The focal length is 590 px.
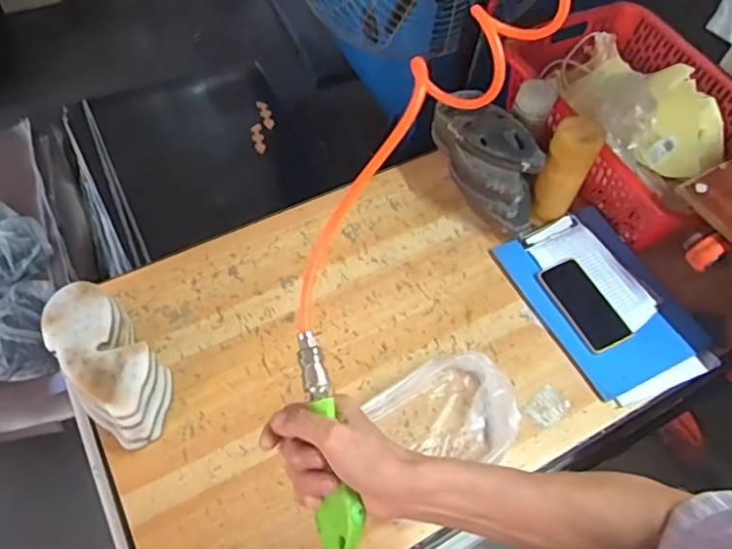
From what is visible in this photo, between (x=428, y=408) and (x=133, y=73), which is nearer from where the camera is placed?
(x=428, y=408)

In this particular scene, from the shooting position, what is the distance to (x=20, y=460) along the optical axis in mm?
1439

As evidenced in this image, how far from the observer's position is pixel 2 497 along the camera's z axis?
1426 mm

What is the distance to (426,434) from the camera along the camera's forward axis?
89.0 cm

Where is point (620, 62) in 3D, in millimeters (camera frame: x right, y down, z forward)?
(534, -448, 1259)

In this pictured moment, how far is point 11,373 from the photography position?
137.4 centimetres

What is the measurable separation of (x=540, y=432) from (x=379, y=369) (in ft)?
0.85

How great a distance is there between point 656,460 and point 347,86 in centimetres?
174.2

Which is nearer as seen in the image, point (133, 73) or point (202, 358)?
point (202, 358)

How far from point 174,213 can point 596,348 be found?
1181 millimetres

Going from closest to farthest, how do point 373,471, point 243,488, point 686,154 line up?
1. point 373,471
2. point 243,488
3. point 686,154

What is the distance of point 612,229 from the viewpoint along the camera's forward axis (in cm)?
111.5

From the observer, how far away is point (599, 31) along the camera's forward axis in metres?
1.25

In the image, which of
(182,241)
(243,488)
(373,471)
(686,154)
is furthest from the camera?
(182,241)

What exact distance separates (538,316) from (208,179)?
1.11 m

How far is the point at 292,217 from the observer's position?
1085mm

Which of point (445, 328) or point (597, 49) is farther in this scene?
point (597, 49)

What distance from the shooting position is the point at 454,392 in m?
0.93

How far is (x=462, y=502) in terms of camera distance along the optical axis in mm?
459

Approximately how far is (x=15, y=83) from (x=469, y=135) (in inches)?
77.66

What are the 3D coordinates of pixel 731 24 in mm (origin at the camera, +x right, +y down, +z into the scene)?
(462, -316, 762)

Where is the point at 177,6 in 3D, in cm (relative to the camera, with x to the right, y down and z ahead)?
(-83.6, -118.7, 257.4)

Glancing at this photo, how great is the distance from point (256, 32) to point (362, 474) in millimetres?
2486
